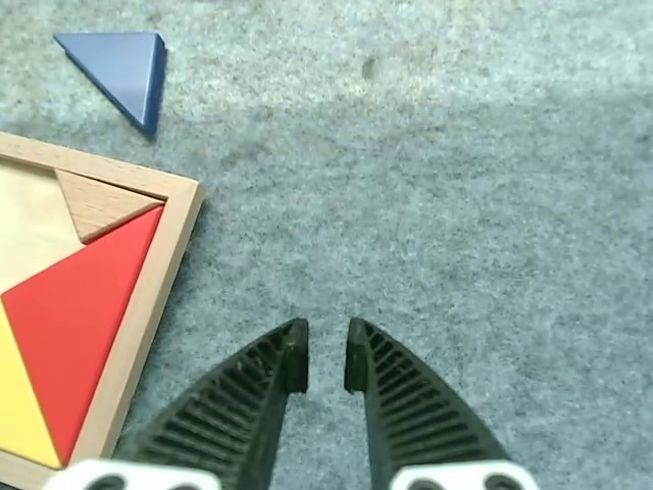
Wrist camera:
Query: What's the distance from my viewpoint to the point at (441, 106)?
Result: 19.6 cm.
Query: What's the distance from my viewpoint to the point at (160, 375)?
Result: 17.0 cm.
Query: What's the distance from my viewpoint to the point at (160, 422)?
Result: 8.5 cm.
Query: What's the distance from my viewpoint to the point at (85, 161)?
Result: 18.3 cm.
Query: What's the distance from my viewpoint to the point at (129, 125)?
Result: 19.8 cm.
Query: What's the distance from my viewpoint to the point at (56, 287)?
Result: 17.0 cm.
